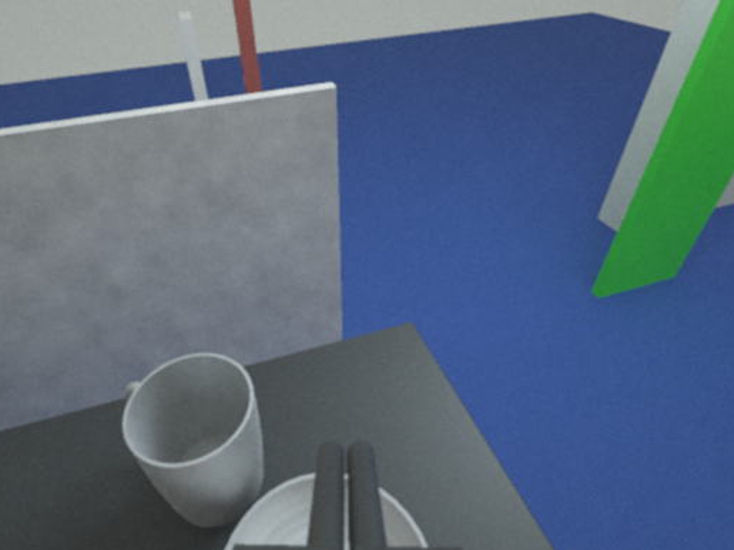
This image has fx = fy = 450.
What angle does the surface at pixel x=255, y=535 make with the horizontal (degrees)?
48
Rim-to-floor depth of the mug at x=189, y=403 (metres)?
0.100
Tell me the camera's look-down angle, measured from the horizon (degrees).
41
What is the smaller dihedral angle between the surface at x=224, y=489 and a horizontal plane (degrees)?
87
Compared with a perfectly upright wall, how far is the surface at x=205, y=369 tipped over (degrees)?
1
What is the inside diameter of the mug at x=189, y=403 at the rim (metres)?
0.083
